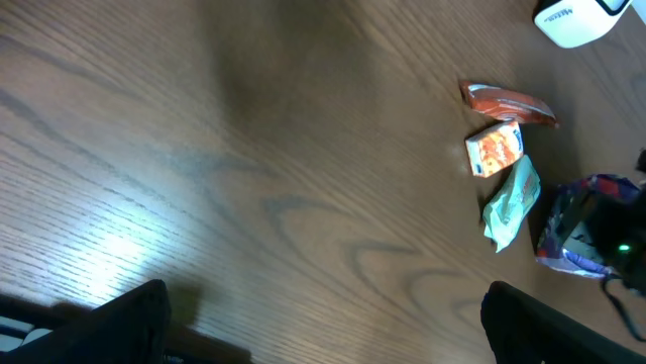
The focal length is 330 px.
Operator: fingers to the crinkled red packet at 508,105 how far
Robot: 42.0 centimeters
